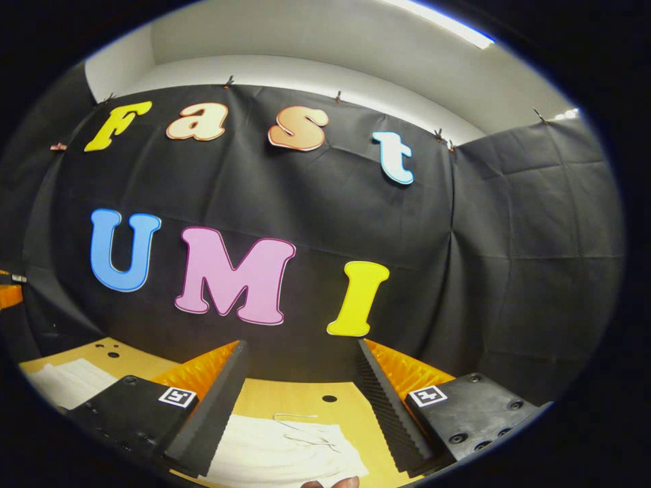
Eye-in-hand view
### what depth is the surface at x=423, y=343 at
0.880 m

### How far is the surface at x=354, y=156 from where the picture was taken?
0.830 m

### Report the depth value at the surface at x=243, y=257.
0.685 m

